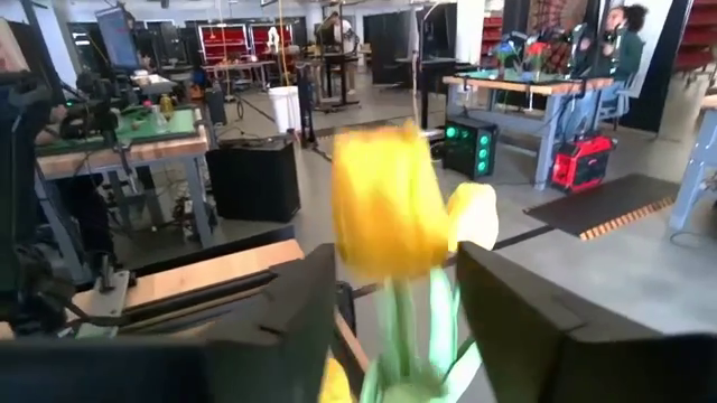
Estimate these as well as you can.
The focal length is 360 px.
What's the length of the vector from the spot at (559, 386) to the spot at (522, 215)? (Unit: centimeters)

292 centimeters

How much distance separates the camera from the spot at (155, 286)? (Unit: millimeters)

671 millimeters

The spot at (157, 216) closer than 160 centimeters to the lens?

no

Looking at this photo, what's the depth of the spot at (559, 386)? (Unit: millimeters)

61 millimeters

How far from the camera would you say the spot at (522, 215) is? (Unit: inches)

107 inches

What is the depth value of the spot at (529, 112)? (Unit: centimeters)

317 centimeters

